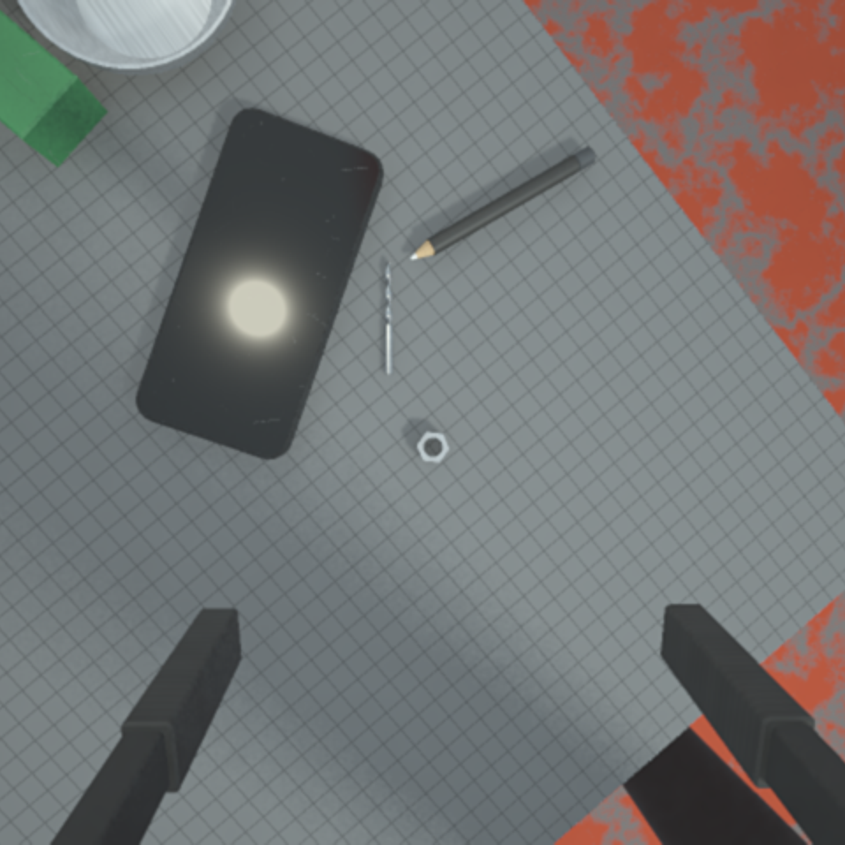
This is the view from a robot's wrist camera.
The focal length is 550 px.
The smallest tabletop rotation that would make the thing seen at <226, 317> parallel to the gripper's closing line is 70 degrees.
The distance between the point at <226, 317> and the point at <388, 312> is 7.1 centimetres.
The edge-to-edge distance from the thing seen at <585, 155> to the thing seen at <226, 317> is 2.3 centimetres.
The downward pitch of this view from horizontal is 85 degrees.
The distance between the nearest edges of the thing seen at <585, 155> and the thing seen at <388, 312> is 0.9 centimetres.
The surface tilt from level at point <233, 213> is 0 degrees.
